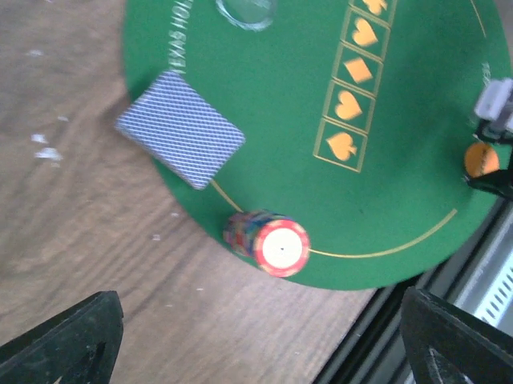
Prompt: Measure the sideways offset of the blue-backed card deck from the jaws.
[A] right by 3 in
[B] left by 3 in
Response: [B] left by 3 in

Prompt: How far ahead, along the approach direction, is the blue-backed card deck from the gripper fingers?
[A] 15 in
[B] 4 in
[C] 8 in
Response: [C] 8 in

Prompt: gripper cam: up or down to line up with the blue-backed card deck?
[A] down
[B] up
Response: [B] up

